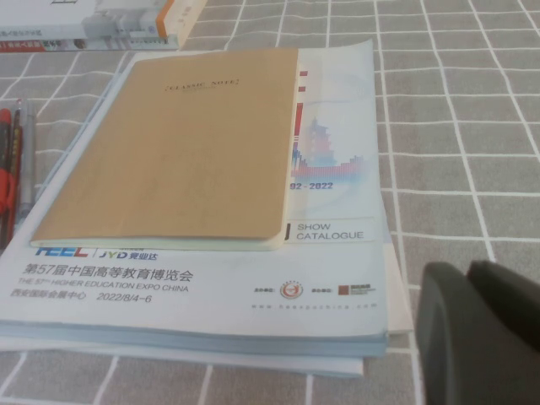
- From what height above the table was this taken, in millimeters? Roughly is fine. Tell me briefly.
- It's 223 millimeters up.
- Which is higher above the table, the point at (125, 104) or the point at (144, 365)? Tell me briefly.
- The point at (125, 104) is higher.
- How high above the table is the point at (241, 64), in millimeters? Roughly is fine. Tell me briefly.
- Its height is 29 millimeters.
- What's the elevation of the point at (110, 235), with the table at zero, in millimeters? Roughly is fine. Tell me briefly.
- It's 25 millimeters up.
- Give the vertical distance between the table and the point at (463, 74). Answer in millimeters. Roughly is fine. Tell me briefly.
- Its height is 0 millimeters.
